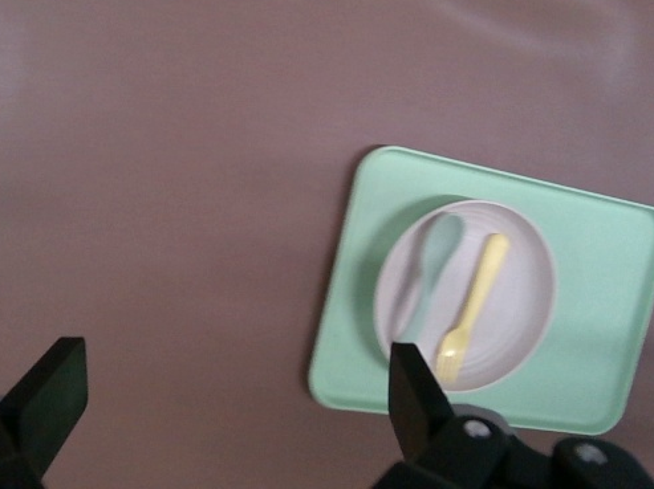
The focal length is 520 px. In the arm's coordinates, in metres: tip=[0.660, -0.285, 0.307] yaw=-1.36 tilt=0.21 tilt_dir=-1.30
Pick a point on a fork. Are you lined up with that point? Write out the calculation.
Fork: pixel (457, 339)
Spot straight below the gripper: (188, 220)
Error right in the picture ≈ 0.262 m
Error up in the picture ≈ -0.132 m
Picture right, in the arm's axes = (cos(yaw), sin(yaw)) = (cos(-1.36), sin(-1.36)) = (0.209, -0.978)
Picture up, in the arm's axes = (-sin(yaw), cos(yaw)) = (0.978, 0.209)
Move = error right × picture right + error up × picture up = 0.262 × (0.209, -0.978) + (-0.132) × (0.978, 0.209) = (-0.074, -0.284) m
New position = tip + move = (0.660, -0.285) + (-0.074, -0.284) = (0.586, -0.569) m
Length of the move = √((-0.074)² + (-0.284)²) = 0.293 m
Lined up (within 0.02 m)? 0.293 ≥ 0.02, so no
